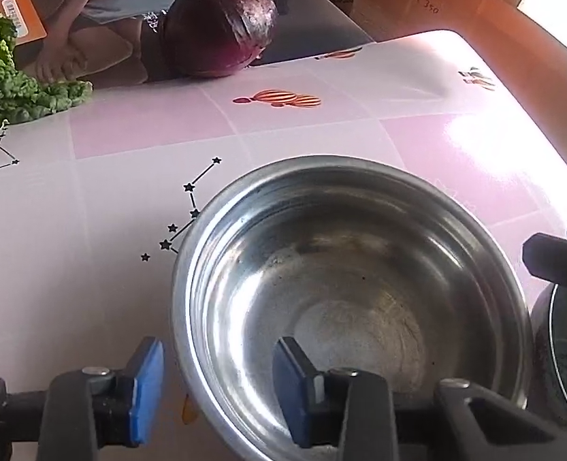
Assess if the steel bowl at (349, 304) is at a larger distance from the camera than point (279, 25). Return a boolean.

False

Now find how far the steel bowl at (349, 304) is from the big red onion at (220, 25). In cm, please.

It comes to 25.5 cm.

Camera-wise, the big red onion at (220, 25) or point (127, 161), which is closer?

I'd say point (127, 161).

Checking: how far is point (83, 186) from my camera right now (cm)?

Maybe 26.7 cm.

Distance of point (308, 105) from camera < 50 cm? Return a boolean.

True

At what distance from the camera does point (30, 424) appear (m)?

0.082 m from the camera.

